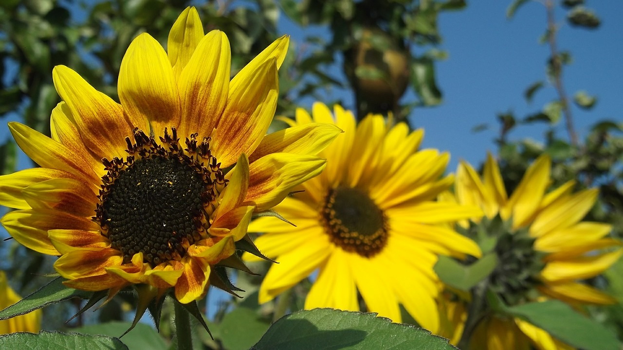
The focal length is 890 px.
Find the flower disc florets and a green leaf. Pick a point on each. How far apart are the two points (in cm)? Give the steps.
Flower disc florets: pixel (159, 196), depth ≈ 37.6 cm
Green leaf: pixel (346, 333), depth ≈ 35.6 cm
Offset across the image ≈ 9.6 cm
Depth offset = 37.6 - 35.6 = 2.0 cm
Total distance = sqrt(offset across the image^2 + depth offset^2) = sqrt(9.6^2 + 2.0^2) = 9.8 cm
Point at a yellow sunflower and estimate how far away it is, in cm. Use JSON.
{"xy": [367, 222], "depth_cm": 65.4}
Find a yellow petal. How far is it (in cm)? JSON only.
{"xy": [247, 113], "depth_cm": 37.9}
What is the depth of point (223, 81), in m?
0.38
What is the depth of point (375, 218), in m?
0.67
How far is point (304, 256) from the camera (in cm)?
58.5
